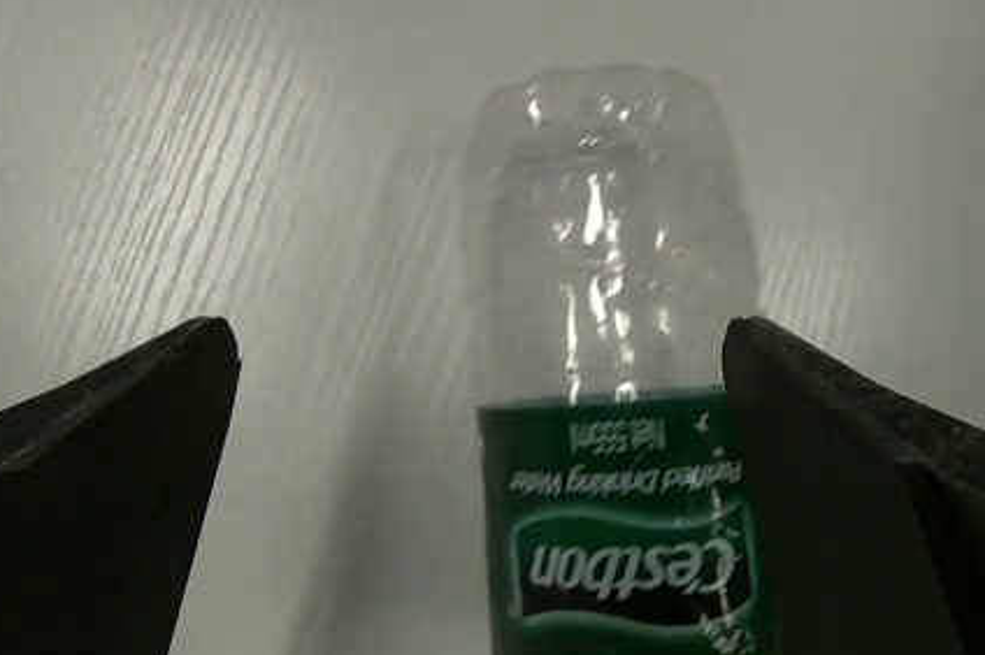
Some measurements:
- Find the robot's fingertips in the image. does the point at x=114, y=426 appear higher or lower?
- lower
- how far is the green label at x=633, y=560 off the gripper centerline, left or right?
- 2.7 cm to the right
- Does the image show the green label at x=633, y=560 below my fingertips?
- yes
